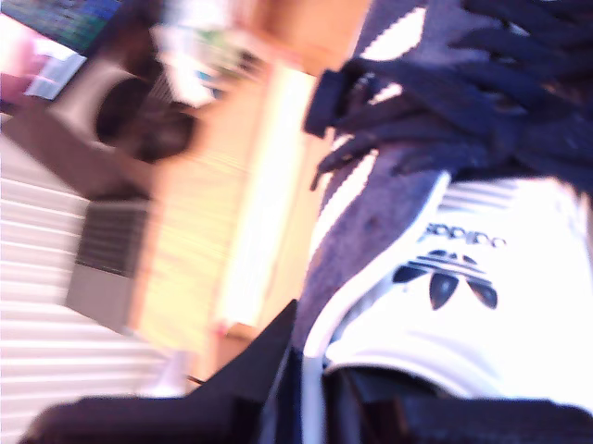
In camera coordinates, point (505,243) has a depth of 8.7 centimeters.
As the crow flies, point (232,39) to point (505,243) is 55.0 centimeters.
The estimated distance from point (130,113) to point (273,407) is 71.7 centimeters.
